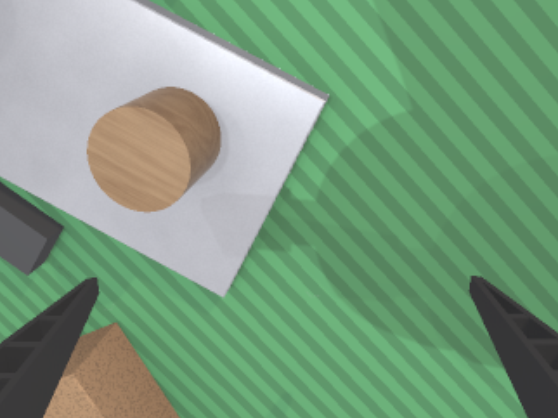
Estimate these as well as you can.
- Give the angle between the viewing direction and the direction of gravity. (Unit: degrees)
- approximately 27 deg
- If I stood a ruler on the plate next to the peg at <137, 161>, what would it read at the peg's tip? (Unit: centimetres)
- approximately 2.9 cm
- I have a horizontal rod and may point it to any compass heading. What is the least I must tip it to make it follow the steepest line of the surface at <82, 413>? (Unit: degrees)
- approximately 0 deg
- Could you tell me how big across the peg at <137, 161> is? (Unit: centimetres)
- approximately 3.3 cm
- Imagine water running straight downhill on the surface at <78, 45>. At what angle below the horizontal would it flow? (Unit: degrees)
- approximately 0 deg
